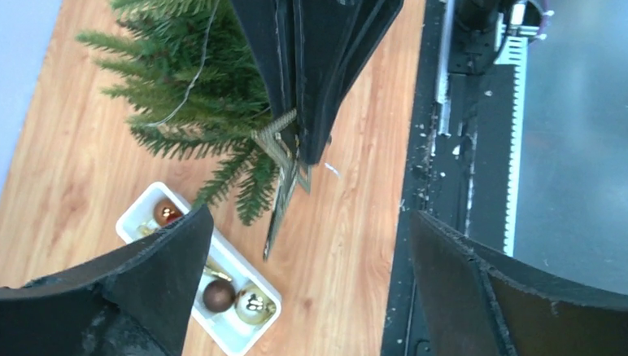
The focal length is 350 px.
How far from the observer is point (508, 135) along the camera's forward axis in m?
0.54

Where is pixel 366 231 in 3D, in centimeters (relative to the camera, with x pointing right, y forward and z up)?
(8.0, 54.1, -8.2)

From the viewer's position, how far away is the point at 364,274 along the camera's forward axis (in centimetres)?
53.1

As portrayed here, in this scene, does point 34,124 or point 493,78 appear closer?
point 493,78

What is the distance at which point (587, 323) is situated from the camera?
5.5 centimetres

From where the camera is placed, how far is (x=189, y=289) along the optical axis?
124 mm

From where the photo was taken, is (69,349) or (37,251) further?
(37,251)

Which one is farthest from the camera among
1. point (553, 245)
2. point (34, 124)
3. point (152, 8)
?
point (34, 124)

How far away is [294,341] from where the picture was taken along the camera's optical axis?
52.6 cm

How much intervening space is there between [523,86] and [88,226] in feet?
2.48

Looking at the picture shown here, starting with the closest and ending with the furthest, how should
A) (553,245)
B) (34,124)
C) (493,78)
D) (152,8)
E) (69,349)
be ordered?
(69,349)
(152,8)
(553,245)
(493,78)
(34,124)

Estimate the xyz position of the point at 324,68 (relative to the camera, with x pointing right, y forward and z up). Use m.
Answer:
(0.003, 0.109, 0.034)

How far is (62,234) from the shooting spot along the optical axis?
0.60m

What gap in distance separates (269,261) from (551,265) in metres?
0.41

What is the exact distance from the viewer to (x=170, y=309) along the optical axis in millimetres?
108

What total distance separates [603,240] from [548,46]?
307mm

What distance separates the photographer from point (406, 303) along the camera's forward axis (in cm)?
51.9

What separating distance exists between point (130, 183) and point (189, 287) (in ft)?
1.81

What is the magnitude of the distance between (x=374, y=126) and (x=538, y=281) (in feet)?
1.65

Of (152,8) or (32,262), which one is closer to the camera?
(152,8)

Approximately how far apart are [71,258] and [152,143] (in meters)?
0.39

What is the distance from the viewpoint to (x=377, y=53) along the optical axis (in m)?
0.59

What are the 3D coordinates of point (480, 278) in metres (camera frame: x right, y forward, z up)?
(0.042, 0.088, -0.025)
